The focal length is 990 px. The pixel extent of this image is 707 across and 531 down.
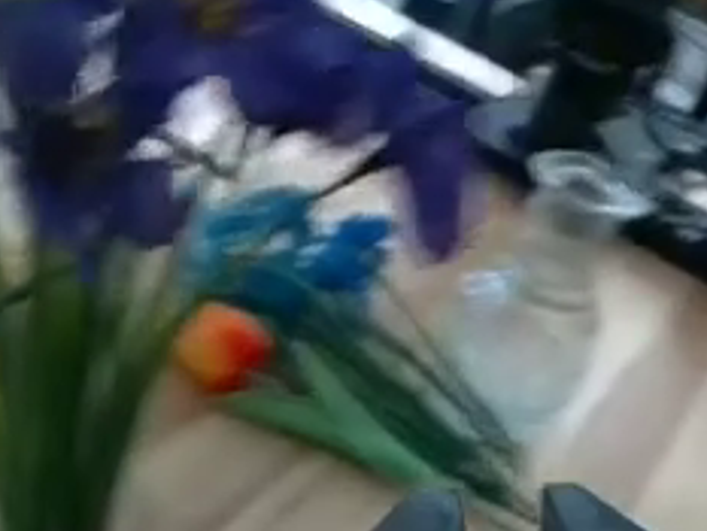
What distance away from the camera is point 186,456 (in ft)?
1.335

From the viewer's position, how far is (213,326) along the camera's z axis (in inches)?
17.20

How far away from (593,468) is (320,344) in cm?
14.8

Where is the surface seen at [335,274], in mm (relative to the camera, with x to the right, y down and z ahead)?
(-8, 5, 468)

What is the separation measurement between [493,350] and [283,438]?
102 millimetres

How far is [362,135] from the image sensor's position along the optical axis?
0.150 m

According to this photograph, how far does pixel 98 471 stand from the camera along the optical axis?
0.619 feet

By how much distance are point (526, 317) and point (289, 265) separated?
0.119m

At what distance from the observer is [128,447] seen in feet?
0.632

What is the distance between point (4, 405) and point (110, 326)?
0.078ft

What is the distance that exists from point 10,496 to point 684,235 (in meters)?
0.575

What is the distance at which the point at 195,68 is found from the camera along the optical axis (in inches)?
5.55

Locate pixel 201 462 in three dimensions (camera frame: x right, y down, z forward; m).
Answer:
(-0.062, 0.082, 0.406)

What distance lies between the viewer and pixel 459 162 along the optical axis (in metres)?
0.159

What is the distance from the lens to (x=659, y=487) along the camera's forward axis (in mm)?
475

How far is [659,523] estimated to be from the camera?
0.453 meters

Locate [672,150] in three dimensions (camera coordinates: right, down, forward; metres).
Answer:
(0.260, -0.093, 0.797)

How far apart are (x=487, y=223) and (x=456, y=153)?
0.500m
